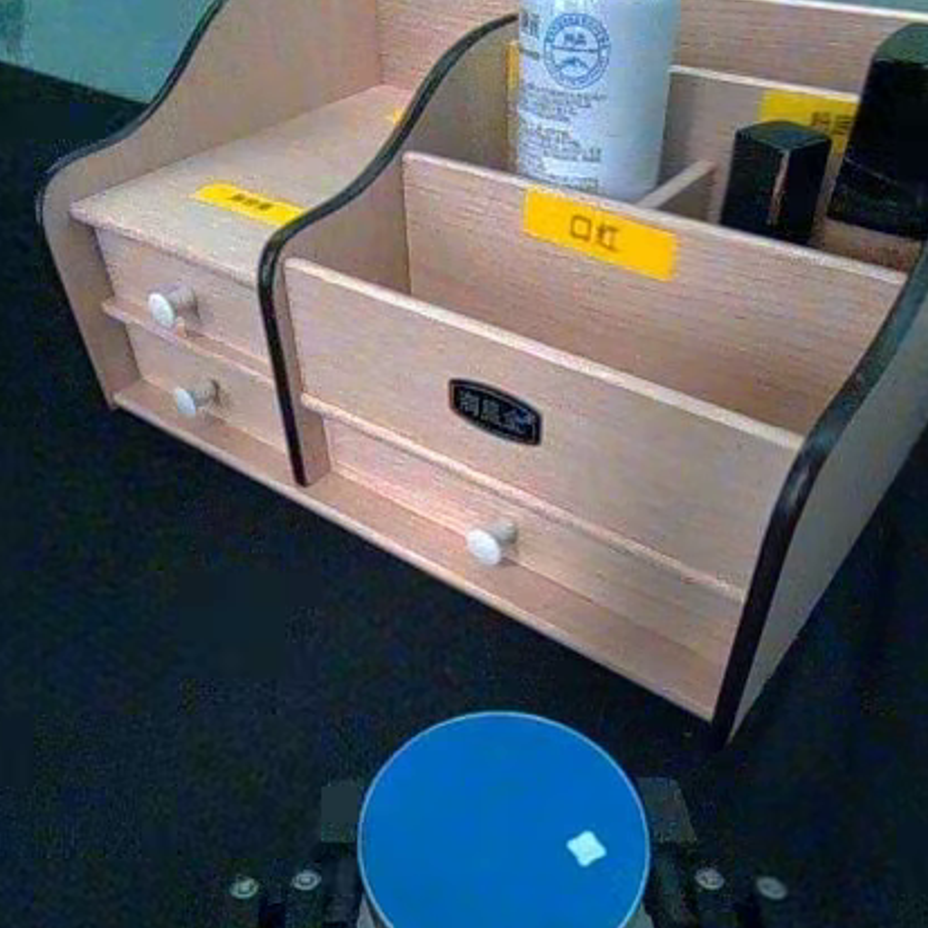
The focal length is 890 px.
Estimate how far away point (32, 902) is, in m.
0.21
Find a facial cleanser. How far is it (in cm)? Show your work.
Location: (596, 86)
Endpoints: (517, 94), (668, 98)
Span in the image = sqrt((668 - 517)^2 + (98 - 94)^2) = 151 px
Actual span: about 4.3 cm
Depth = focal length * actual span / span in the image = 890 * 4.3 / 151 = 25.3 cm
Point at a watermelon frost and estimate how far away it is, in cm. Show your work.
Location: (504, 845)
Endpoints: (358, 847), (650, 847)
Span in the image = 650 - 358 = 292 px
Actual span: about 4.6 cm
Depth = focal length * actual span / span in the image = 890 * 4.6 / 292 = 14.0 cm
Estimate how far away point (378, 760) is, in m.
0.24
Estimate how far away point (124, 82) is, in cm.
68.0
